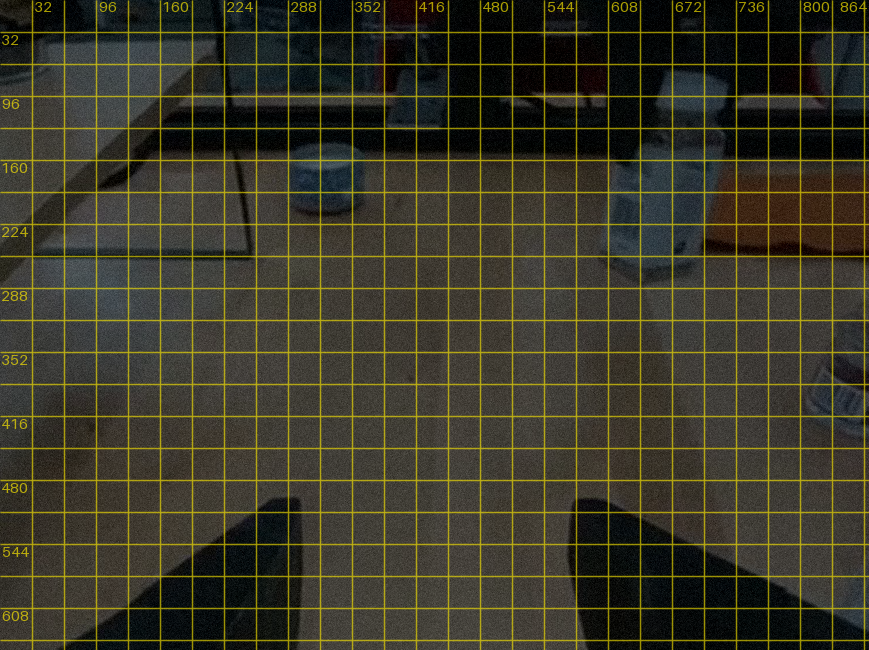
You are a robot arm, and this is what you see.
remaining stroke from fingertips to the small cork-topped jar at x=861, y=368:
251 millimeters
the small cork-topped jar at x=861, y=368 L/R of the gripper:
right
